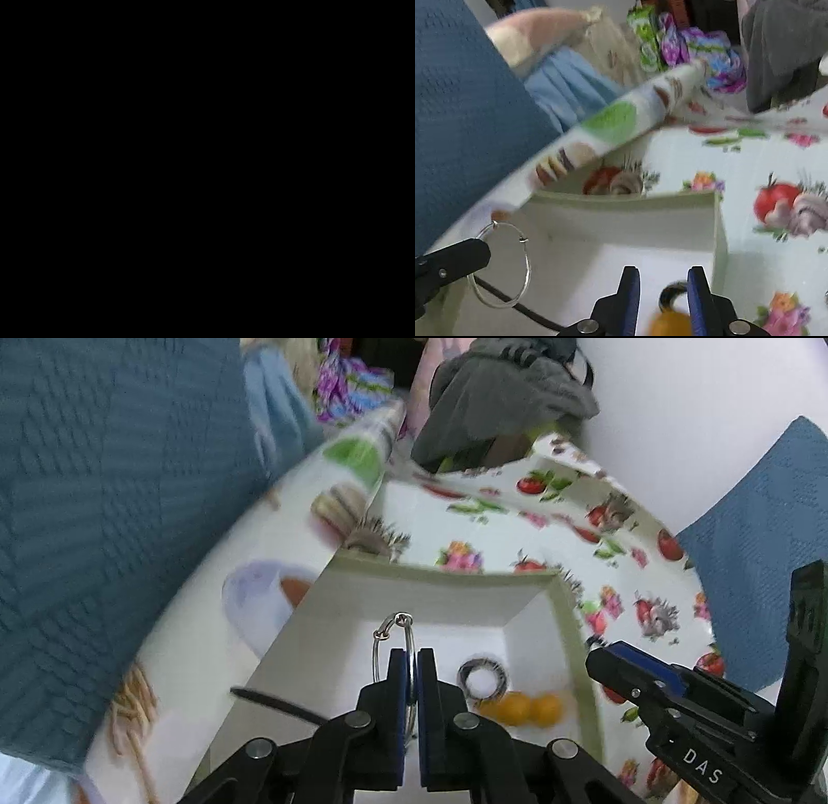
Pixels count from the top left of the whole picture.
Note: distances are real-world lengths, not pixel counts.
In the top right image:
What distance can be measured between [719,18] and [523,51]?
3.860ft

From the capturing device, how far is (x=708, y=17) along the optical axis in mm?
1256

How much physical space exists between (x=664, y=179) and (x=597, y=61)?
0.436 meters

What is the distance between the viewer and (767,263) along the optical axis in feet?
0.750

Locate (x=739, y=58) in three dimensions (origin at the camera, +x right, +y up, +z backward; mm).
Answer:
(519, 523, -1117)

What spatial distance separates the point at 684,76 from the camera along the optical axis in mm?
538

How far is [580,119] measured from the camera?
0.516m

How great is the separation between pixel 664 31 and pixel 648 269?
125.4 centimetres

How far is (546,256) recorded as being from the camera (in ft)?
1.112

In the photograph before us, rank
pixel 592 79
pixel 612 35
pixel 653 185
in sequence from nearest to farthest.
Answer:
pixel 653 185 → pixel 592 79 → pixel 612 35

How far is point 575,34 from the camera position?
53.4 centimetres

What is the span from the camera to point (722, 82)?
109.6 centimetres

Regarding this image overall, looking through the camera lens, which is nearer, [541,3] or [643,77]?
[643,77]

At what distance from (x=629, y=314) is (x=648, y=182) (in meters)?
0.279

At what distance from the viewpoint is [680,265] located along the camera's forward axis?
0.262 meters

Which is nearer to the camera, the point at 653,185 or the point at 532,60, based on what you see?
the point at 653,185

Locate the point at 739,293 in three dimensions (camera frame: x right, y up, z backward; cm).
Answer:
(10.9, -11.7, -22.1)
